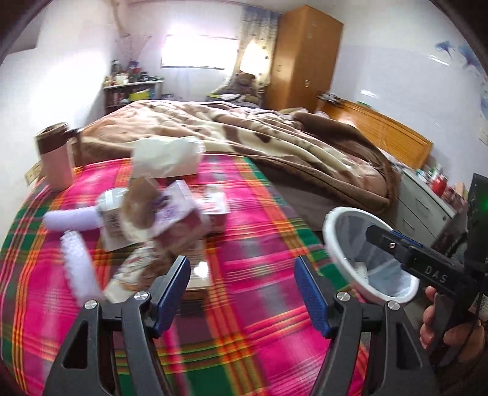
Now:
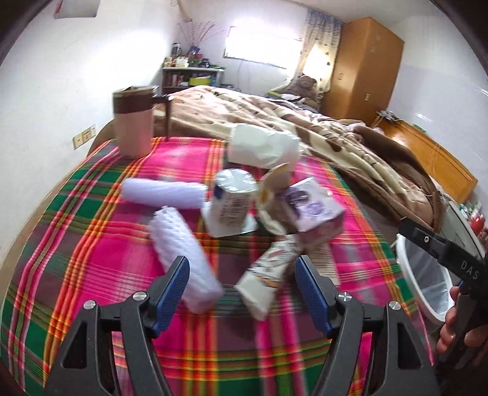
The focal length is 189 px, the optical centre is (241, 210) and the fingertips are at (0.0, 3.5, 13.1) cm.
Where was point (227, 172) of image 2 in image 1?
[108, 193]
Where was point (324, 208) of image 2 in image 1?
[177, 210]
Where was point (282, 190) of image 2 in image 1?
[153, 198]
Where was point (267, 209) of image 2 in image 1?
[134, 219]
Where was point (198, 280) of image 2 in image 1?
[81, 287]
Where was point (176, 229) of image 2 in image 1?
[72, 249]
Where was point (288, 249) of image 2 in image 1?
[146, 255]
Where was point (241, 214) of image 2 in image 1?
[121, 227]
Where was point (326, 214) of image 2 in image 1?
[174, 216]
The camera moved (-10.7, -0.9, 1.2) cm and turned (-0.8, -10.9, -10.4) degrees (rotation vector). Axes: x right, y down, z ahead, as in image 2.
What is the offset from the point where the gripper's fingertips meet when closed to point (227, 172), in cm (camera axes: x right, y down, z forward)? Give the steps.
In image 1: (108, 193)
Lens distortion: too large to triangulate
Estimated depth ≈ 21.0 cm
Right of the camera = (x − centre x) × depth / focal length = (227 − 241) × 21.0 / 189 = -1.6 cm
Down from the camera = (y − centre y) × depth / focal length = (172 − 210) × 21.0 / 189 = -4.2 cm
From the fingertips = (right, down, depth) − fingertips = (-1.6, -4.2, 21.0) − (0.0, 3.5, 13.1) = (-1.6, -7.7, 7.9) cm
Between the fingers? no
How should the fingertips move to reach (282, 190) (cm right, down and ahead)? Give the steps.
In image 1: (153, 198)
Lens distortion: too large to triangulate
Estimated depth ≈ 21.0 cm
Right of the camera = (x − centre x) × depth / focal length = (282 − 241) × 21.0 / 189 = 4.6 cm
Down from the camera = (y − centre y) × depth / focal length = (190 − 210) × 21.0 / 189 = -2.2 cm
From the fingertips = (right, down, depth) − fingertips = (4.6, -2.2, 21.0) − (0.0, 3.5, 13.1) = (4.6, -5.7, 7.9) cm
Between the fingers? no
